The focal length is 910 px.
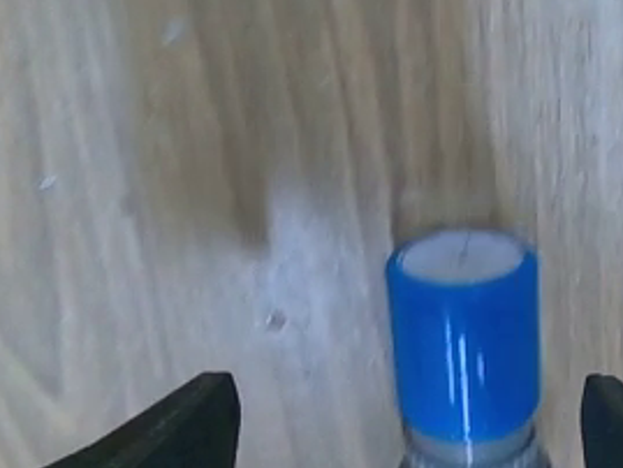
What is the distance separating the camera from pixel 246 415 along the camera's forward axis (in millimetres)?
193

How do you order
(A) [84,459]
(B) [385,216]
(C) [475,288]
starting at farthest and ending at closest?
(B) [385,216] → (C) [475,288] → (A) [84,459]

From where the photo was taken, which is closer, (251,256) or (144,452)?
(144,452)

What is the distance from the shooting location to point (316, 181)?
0.170 m

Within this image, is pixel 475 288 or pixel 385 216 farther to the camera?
pixel 385 216

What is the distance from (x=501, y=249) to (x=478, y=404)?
28 millimetres

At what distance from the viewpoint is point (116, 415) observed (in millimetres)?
195

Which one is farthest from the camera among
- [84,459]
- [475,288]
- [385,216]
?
[385,216]

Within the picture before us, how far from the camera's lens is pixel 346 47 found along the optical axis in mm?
159

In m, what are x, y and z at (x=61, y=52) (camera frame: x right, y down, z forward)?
(-0.041, -0.030, 0.162)

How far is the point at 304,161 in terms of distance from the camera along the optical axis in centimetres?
16.8

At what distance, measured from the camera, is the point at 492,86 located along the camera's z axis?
160 mm

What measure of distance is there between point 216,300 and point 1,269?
0.040 meters

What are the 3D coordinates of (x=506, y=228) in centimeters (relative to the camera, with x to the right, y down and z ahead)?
(3.7, -0.1, 17.2)

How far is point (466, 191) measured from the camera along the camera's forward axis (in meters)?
0.169

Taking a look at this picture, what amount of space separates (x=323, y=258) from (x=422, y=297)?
0.096ft

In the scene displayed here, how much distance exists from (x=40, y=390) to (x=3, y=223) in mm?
37

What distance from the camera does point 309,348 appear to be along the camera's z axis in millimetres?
185

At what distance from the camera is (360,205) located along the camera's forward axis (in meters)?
0.171

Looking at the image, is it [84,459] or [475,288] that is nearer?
[84,459]

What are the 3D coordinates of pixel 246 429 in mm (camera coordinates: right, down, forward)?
(-13, 42, 195)
